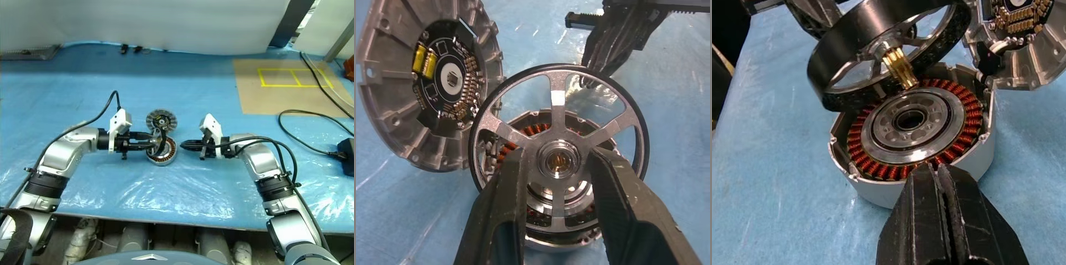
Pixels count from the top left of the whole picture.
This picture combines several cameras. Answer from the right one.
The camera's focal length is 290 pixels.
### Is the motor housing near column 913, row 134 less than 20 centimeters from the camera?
yes

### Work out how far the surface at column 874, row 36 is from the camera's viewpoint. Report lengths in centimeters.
10.7 centimeters

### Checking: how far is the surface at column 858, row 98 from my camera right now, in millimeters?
165 millimeters

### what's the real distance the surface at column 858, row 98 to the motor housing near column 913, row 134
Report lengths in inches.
1.5 inches

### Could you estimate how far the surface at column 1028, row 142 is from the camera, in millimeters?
161 millimeters

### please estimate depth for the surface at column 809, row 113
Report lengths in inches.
9.9 inches

